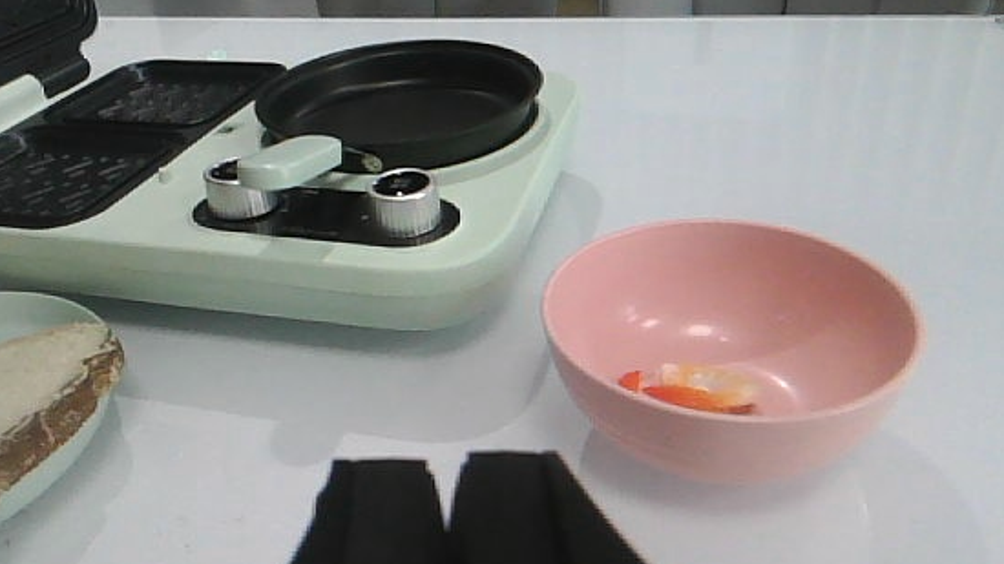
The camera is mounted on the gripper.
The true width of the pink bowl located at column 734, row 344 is 12 centimeters.
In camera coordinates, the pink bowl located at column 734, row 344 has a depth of 38 centimeters.
